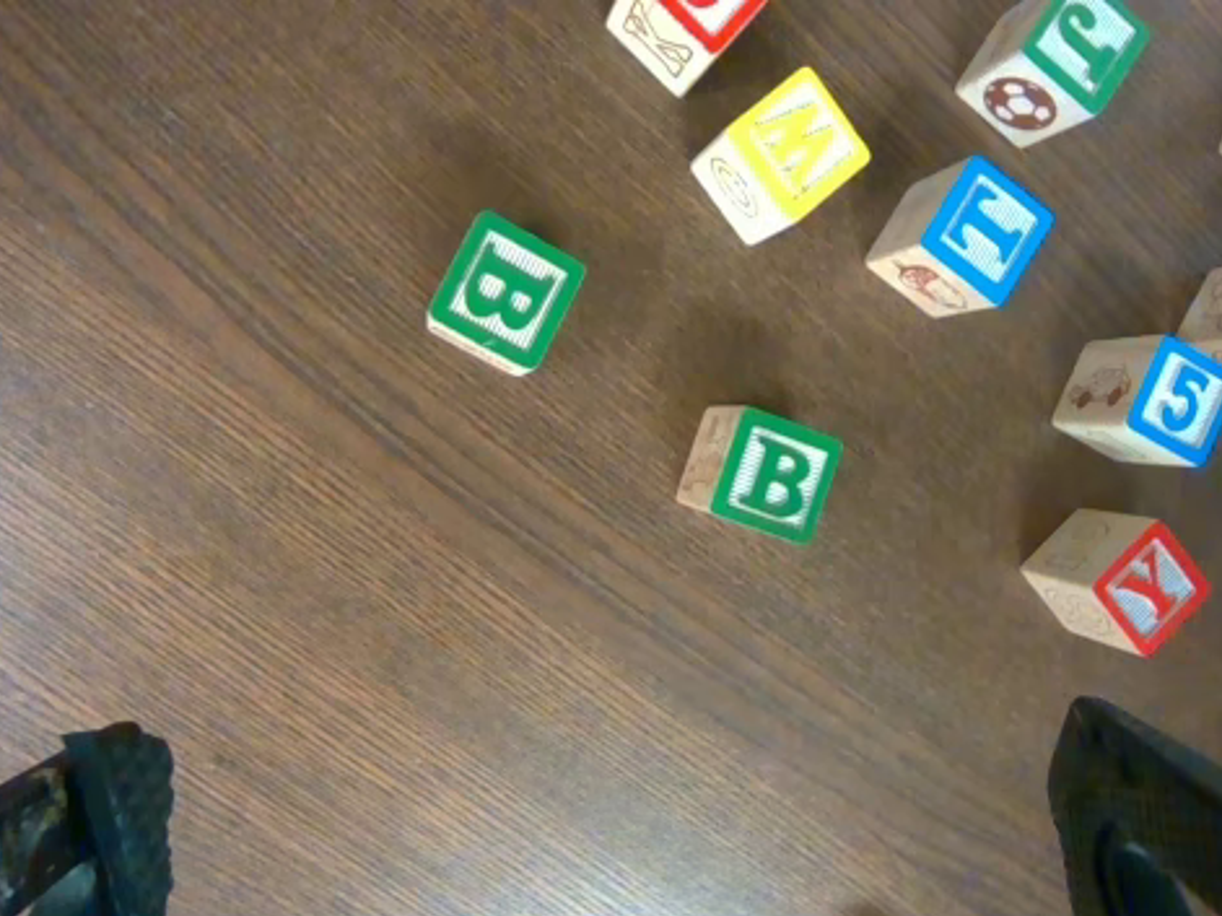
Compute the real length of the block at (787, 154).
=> ~40 mm
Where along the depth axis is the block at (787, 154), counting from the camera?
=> ~216 mm
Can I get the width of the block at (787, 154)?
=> ~28 mm
